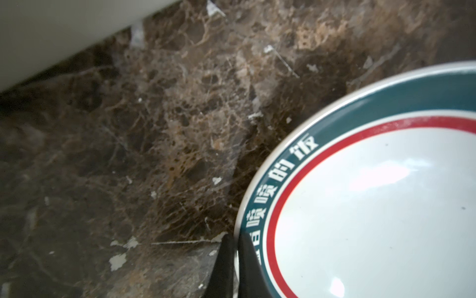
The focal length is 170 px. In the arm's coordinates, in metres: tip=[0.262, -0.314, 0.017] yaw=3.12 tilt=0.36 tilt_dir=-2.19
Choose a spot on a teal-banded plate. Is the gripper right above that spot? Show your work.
Teal-banded plate: at (357, 211)
Spot straight below the gripper: (231, 235)
Offset right in the picture ≈ 0.074 m
Offset up in the picture ≈ 0.015 m
Picture right, in the arm's axes = (cos(yaw), sin(yaw)) = (cos(3.12), sin(3.12)) = (-1.000, 0.022)
Picture up, in the arm's axes = (-sin(yaw), cos(yaw)) = (-0.022, -1.000)
Move = offset right × picture right + offset up × picture up = 0.074 × (-1.000, 0.022) + 0.015 × (-0.022, -1.000) = (-0.074, -0.013) m
New position = tip + move = (0.262, -0.314) + (-0.074, -0.013) = (0.188, -0.327) m
Distance to move = √((-0.074)² + (-0.013)²) = 0.075 m
Lined up (within 0.02 m)? 0.075 ≥ 0.02, so no
